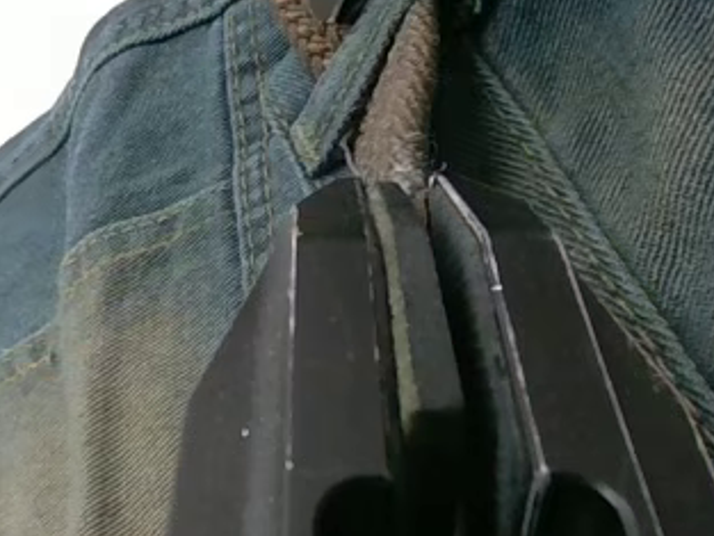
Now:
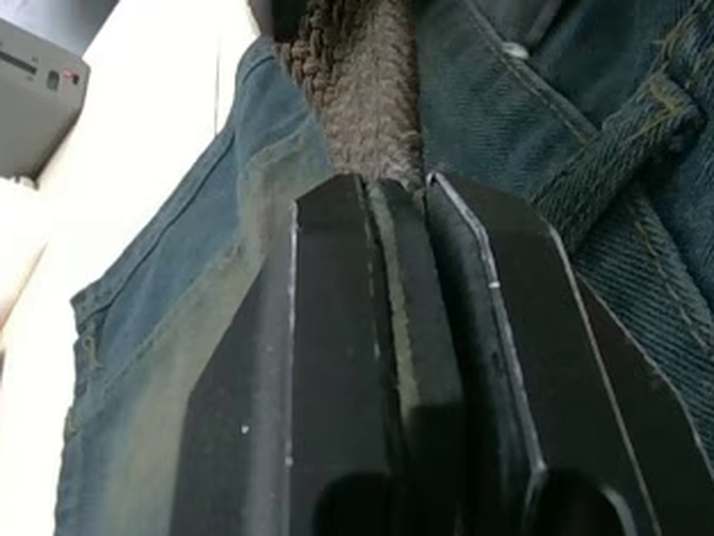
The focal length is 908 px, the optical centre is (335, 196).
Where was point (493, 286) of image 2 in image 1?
on the gripper
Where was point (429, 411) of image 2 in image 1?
on the gripper
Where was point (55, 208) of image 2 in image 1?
out of view
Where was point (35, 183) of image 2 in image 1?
out of view
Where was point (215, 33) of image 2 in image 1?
out of view
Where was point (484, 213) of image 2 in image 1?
on the gripper
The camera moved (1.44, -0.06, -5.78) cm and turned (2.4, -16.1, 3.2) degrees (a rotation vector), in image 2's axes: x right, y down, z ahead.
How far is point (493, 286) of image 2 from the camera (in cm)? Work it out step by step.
Same point in image 1: it moves with the camera, so can't triangulate
Depth ≈ 6.9 cm
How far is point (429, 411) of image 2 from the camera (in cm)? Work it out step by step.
Same point in image 1: it moves with the camera, so can't triangulate
Depth ≈ 6.1 cm
